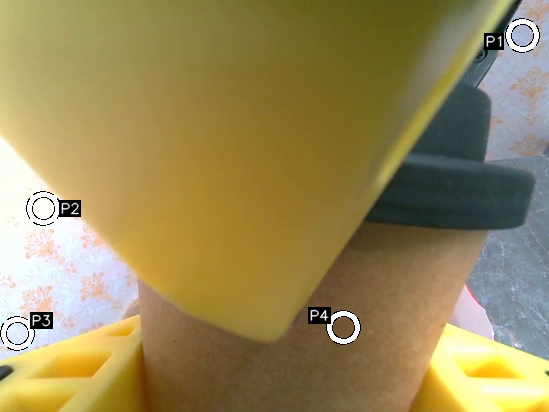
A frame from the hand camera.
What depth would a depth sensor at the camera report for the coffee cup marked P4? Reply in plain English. 4.8 cm or so.
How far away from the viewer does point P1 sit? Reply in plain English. Looks like 49.0 cm.
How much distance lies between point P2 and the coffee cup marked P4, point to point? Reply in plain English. It comes to 65.1 cm.
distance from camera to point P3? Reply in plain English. Close to 52.3 cm.
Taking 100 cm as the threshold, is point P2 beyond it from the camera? nope
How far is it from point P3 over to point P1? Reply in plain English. Just about 88.8 cm.
